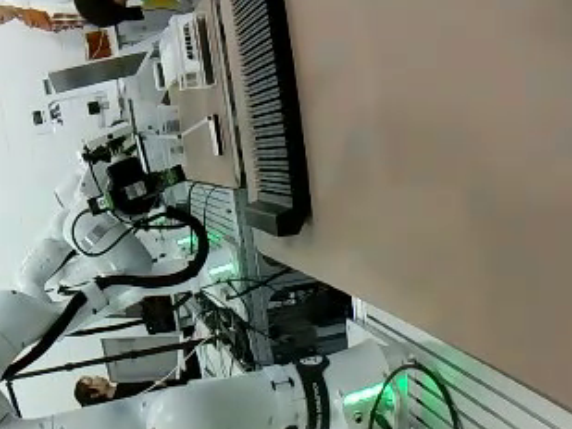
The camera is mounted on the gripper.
**Question:** How far does the camera sit from the spot at pixel (234,287) (m)? Roughly is fine.
**Answer:** 2.1

**Question:** what's the gap in depth from the spot at pixel (537,4) to the spot at pixel (12,139)
Use m. Roughly is fine.
**Answer:** 4.3

**Question:** Taking depth into account, what's the distance between the spot at pixel (537,4) and the spot at pixel (12,139) (m)? Roughly is fine.
**Answer:** 4.8

**Question:** How far off is the spot at pixel (156,396) from whoever took this picture (m)? Roughly is fine.
**Answer:** 1.0

